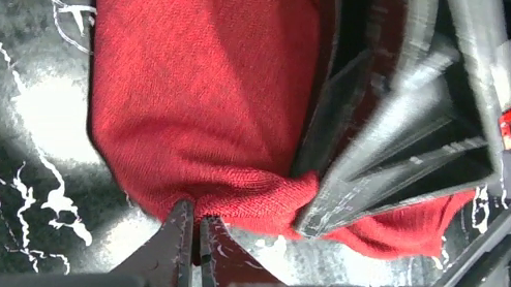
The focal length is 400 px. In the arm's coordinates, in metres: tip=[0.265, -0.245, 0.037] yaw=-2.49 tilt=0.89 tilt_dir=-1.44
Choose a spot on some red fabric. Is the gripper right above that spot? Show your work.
Red fabric: at (207, 28)
Where the gripper would land: (200, 212)
Offset right in the image ~ 0.016 m
Offset up in the image ~ 0.072 m
Image right, in the arm's axes = (cos(yaw), sin(yaw)) = (cos(-2.49), sin(-2.49)) = (-0.795, -0.606)
Image up, in the arm's axes = (-sin(yaw), cos(yaw)) = (0.606, -0.795)
Move = offset right * image right + offset up * image up = 0.016 * (-0.795, -0.606) + 0.072 * (0.606, -0.795) = (0.031, -0.067) m
New position = tip + move = (0.265, -0.245) + (0.031, -0.067) = (0.296, -0.312) m
Length of the move = sqrt(0.031**2 + (-0.067)**2) = 0.074 m
Lined up (within 0.02 m)? 0.074 >= 0.02, so no
